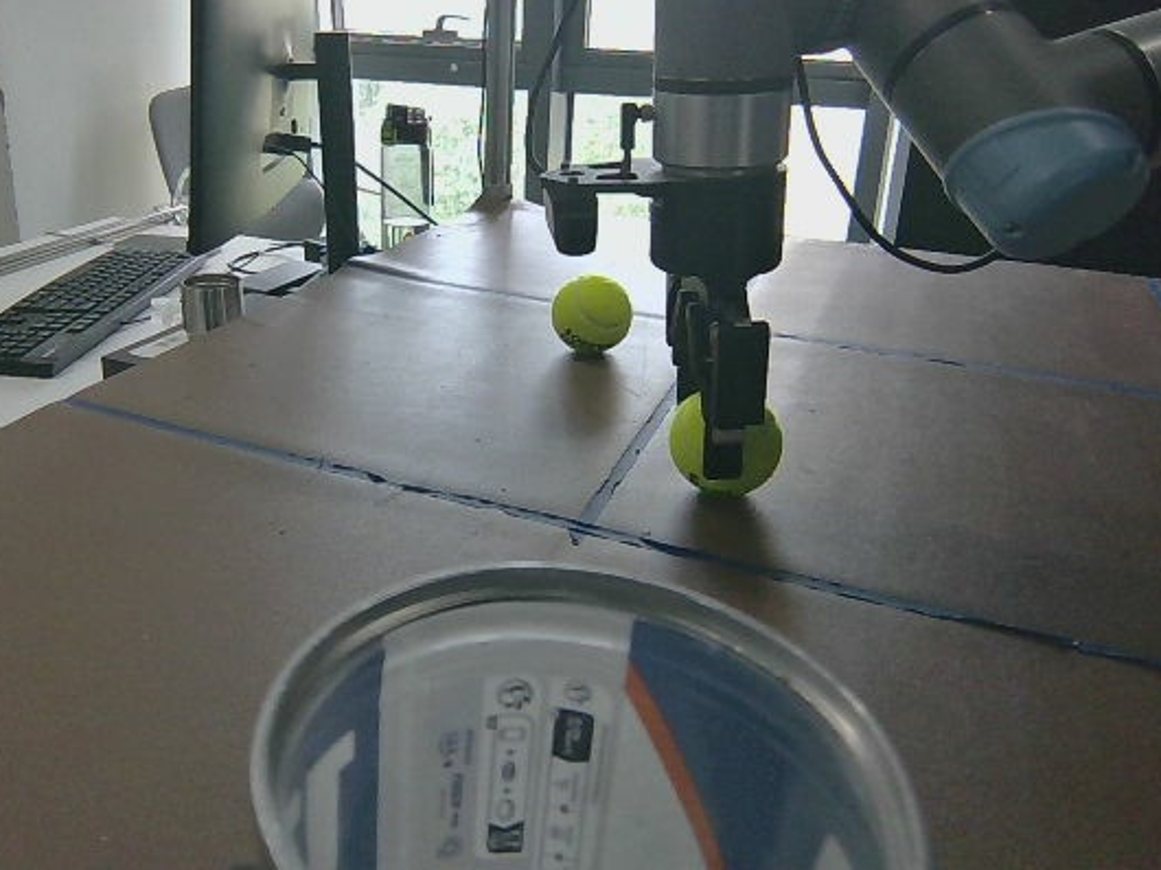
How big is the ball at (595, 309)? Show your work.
Real size ≈ 6.5 cm
Edges: (559, 335), (624, 291)
Size in pixels = √((624 − 559)² + (335 − 291)²) = 78 px
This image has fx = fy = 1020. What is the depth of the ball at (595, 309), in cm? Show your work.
Depth = focal length × real size / size in pixels = 1020 × 6.5 / 78 = 85.0 cm
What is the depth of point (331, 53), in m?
1.182
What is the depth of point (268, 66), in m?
1.152
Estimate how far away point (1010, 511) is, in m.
0.618
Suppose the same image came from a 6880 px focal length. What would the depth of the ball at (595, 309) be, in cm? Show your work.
Depth = focal length × real size / size in pixels = 6880 × 6.5 / 78 = 573.3 cm
